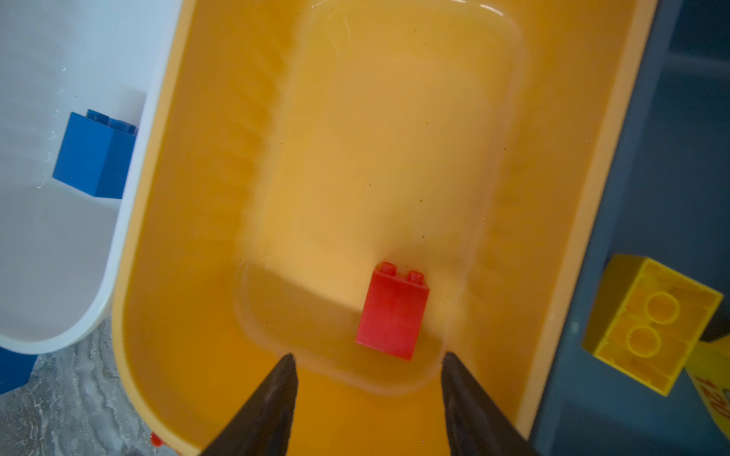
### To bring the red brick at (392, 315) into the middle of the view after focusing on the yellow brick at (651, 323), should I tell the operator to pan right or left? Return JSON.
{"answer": "left"}

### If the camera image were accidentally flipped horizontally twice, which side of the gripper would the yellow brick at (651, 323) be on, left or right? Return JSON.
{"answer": "right"}

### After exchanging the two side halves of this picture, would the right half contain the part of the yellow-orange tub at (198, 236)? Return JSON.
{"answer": "yes"}

